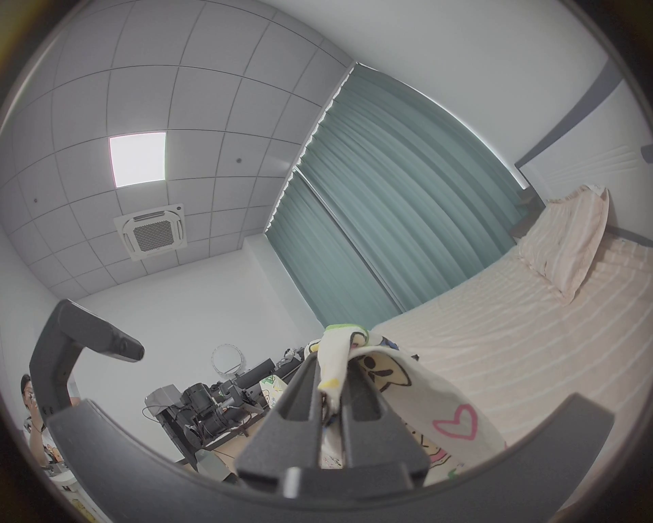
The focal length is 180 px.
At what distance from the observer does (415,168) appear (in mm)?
1494

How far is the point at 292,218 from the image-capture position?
288.4 cm

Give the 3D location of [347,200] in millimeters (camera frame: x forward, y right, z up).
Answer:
(2109, 267, 761)

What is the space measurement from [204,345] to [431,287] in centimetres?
325.7

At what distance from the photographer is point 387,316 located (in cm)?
217.8

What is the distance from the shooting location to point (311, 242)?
107.90 inches

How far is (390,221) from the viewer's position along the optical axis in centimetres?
183.0

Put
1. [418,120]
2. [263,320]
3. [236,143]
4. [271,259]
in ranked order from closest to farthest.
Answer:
[418,120] < [236,143] < [263,320] < [271,259]

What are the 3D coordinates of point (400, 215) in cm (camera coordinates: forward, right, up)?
(173.4, 78.4, 48.7)

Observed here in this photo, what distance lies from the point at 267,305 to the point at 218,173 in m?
2.360

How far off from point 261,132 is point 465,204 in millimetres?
2308

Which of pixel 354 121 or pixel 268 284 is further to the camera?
pixel 268 284

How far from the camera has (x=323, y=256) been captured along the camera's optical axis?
2.657 m

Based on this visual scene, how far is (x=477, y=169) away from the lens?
3.718ft

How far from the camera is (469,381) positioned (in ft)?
1.310

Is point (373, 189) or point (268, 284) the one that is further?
point (268, 284)

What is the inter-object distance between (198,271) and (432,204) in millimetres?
3732

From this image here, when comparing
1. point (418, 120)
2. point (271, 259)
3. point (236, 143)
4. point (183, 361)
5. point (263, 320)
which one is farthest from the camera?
point (271, 259)

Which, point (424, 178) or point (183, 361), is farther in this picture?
point (183, 361)

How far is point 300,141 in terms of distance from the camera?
2181 mm

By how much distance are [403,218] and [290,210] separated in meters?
1.871

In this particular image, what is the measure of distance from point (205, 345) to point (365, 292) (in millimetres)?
2584

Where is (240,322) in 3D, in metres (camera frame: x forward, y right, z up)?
(2.767, -1.482, -1.054)
